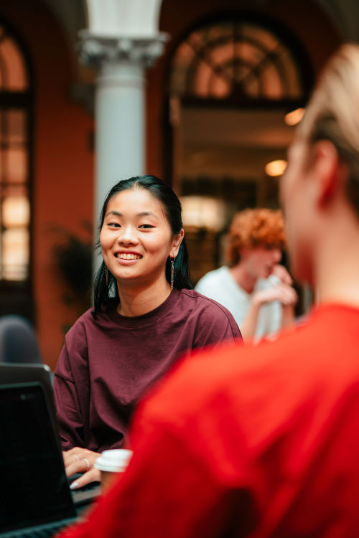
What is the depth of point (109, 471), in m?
1.20
